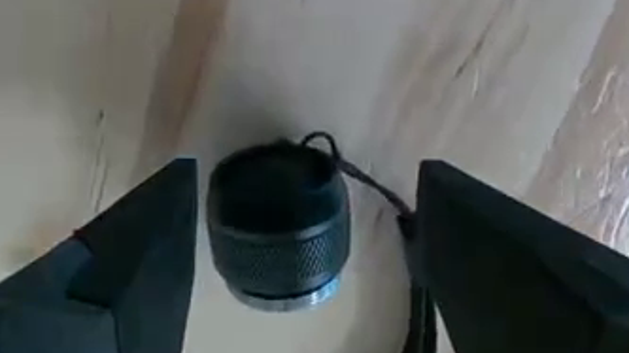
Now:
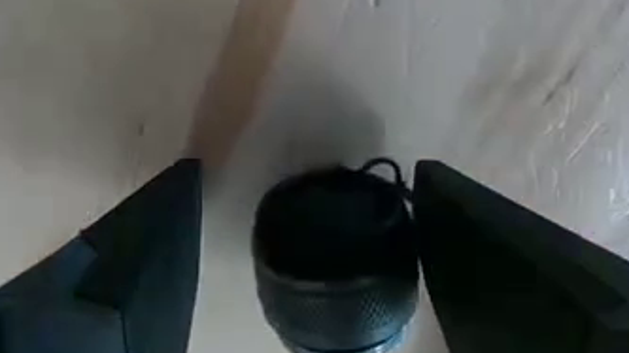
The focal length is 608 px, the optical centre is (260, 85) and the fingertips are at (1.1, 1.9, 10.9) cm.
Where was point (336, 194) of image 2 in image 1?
[281, 164]
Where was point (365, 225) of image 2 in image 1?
[305, 189]
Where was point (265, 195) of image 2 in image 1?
[217, 166]
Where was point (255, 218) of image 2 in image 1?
[208, 184]
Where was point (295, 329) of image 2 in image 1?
[241, 276]
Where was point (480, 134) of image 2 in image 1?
[403, 105]
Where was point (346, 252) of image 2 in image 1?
[289, 211]
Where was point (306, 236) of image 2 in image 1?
[254, 199]
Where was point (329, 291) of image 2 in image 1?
[266, 242]
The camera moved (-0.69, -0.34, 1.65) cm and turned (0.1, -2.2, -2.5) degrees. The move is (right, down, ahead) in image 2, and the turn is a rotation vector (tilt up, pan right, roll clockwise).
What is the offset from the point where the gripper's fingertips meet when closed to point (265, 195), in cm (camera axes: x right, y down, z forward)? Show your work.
Match in image 1: (217, 166)
Lens distortion: small
Corrected for the turn = (217, 166) rotated by (-0.1, 2.2, 2.5) degrees = (237, 165)
Shift in y = 165 - 195 = -30 px
Pixels from centre = 165 - 85 = 80 px
Depth = (focal length * move down - pixels from centre * move ahead) / shift = (608 * (-0.34) - 80 * 1.65) / (-30) = (-206.72 - 132) / (-30) = -338.72 / (-30) = 11.3 cm
Right of the camera = (x - centre x) * depth / focal length = (265 - 260) * 11.3 / 608 = 0.1 cm
Down from the camera = (y - centre y) * depth / focal length = (195 - 85) * 11.3 / 608 = 2.0 cm
From the fingertips = (right, down, depth) - fingertips = (0.1, 2.0, 11.3) - (1.1, 1.9, 10.9) = (-1.0, 0.1, 0.4) cm
Would the fingertips close on that exact spot? yes
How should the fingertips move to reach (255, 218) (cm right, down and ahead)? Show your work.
Match in image 1: (208, 184)
Lens distortion: small
Corrected for the turn = (208, 184) rotated by (-0.1, 2.2, 2.5) degrees = (227, 183)
Shift in y = 183 - 218 = -35 px
Pixels from centre = 183 - 85 = 98 px
Depth = (focal length * move down - pixels from centre * move ahead) / shift = (608 * (-0.34) - 98 * 1.65) / (-35) = (-206.72 - 161.7) / (-35) = -368.42 / (-35) = 10.5 cm
Right of the camera = (x - centre x) * depth / focal length = (255 - 260) * 10.5 / 608 = -0.1 cm
Down from the camera = (y - centre y) * depth / focal length = (218 - 85) * 10.5 / 608 = 2.3 cm
From the fingertips = (right, down, depth) - fingertips = (-0.1, 2.3, 10.5) - (1.1, 1.9, 10.9) = (-1.2, 0.4, -0.4) cm
Would the fingertips close on that exact spot? yes
